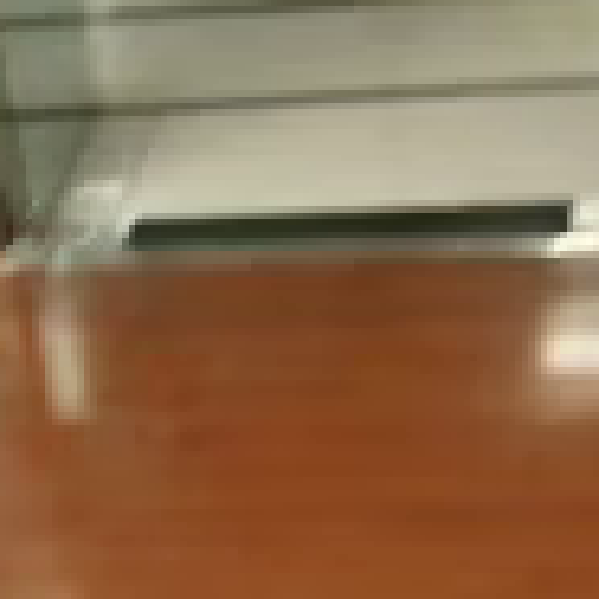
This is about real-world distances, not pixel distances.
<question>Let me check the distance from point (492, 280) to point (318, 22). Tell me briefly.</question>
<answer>Close to 0.33 m.</answer>
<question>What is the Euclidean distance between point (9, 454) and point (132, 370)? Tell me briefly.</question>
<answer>approx 0.15 m</answer>
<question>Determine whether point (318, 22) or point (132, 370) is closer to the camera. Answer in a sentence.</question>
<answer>Point (132, 370) is nearer the lens.</answer>
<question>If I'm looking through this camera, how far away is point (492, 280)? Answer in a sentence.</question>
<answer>It's 1.40 m away.</answer>
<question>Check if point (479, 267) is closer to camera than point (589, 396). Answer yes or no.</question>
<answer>No.</answer>
